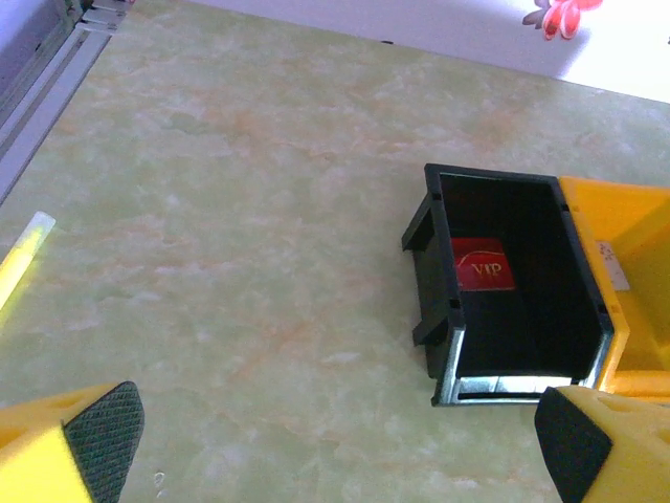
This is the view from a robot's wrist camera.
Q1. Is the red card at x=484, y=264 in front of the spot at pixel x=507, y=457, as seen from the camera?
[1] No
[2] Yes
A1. 1

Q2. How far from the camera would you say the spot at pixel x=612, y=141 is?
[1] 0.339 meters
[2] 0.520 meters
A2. 2

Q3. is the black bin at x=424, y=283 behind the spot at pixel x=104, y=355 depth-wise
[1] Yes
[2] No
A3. 1

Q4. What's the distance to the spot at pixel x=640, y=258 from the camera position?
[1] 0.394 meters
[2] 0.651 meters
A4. 1

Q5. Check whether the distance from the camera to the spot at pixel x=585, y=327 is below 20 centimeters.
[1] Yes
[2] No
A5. 2

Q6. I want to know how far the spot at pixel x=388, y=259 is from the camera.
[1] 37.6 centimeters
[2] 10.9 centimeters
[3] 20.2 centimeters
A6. 1

